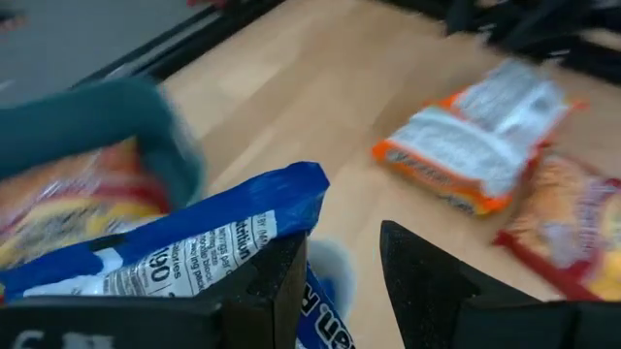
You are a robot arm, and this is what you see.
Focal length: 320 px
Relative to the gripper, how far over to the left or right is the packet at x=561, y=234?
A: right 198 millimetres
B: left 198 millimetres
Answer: A
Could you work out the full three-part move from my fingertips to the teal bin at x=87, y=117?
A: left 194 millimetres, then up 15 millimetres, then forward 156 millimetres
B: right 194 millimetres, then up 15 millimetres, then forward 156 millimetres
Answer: A
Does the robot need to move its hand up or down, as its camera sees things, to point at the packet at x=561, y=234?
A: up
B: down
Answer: B
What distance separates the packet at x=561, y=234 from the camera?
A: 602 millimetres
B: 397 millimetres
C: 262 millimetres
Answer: C
